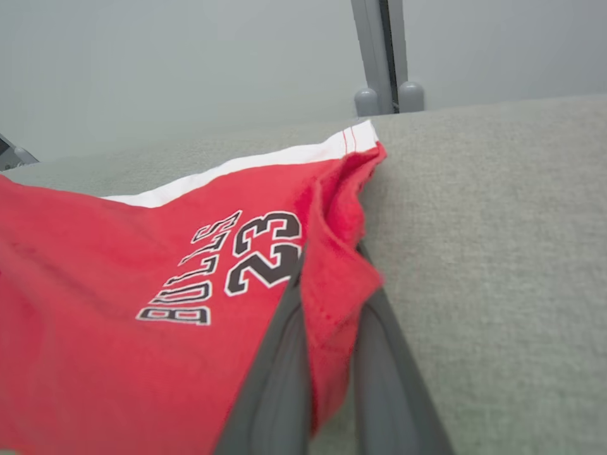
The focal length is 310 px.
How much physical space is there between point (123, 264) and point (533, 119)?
248 millimetres

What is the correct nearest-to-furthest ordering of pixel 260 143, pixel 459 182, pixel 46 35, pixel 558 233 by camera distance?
pixel 558 233 → pixel 459 182 → pixel 260 143 → pixel 46 35

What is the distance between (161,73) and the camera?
58.0 centimetres

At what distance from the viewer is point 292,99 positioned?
54.4 cm

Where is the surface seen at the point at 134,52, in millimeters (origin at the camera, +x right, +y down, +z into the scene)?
(-295, -308, 561)

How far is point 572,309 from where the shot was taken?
0.329 ft

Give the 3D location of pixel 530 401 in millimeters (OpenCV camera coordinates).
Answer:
(71, 55, 89)

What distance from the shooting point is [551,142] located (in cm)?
15.9

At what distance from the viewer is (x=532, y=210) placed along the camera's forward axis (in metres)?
0.131

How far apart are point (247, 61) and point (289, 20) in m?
0.103

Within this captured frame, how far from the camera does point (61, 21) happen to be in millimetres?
550

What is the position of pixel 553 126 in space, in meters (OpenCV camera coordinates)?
(0.149, -0.061, 0.168)

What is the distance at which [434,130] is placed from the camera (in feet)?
0.656

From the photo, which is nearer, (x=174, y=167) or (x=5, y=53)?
(x=174, y=167)

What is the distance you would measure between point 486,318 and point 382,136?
144 millimetres

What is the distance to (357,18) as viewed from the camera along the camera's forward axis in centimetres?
41.6

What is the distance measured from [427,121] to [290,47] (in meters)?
0.347

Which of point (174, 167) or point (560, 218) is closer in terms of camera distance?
point (560, 218)

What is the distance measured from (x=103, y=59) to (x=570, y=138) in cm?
72.5

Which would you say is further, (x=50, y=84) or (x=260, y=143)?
(x=50, y=84)

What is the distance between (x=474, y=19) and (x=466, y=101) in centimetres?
11.6

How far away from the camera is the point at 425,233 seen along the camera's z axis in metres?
0.141

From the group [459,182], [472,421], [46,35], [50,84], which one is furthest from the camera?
[50,84]
